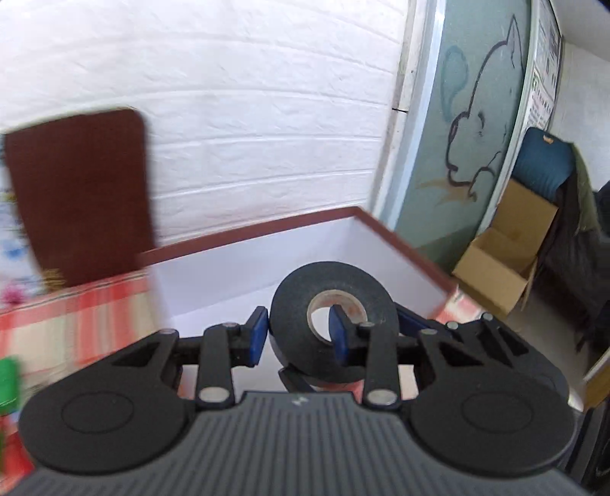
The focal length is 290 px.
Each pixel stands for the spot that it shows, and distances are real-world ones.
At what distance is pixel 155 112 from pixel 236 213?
0.215 meters

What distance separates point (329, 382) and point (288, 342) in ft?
0.097

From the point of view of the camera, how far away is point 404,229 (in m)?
0.767

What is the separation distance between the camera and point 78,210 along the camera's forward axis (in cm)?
28.4

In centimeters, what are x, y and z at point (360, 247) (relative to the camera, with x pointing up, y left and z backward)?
(-0.1, -8.6, -38.1)

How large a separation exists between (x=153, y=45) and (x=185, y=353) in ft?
1.176

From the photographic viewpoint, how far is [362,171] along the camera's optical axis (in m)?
0.584

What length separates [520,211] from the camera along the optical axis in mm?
1066

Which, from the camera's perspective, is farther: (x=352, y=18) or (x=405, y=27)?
(x=405, y=27)

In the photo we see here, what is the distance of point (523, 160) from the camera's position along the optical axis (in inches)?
39.76

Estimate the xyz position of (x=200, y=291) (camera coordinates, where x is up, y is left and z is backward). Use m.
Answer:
(-0.050, 0.108, -0.304)

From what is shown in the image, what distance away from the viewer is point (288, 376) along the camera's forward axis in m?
0.130

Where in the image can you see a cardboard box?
[503, 260]

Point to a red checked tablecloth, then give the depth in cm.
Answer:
(76, 324), 26.5 cm

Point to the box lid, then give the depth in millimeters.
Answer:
(80, 195), 278 millimeters

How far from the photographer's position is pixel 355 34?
39.0 centimetres

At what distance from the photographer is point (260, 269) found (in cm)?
33.9

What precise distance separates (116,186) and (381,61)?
505 mm

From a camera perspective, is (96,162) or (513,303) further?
(513,303)
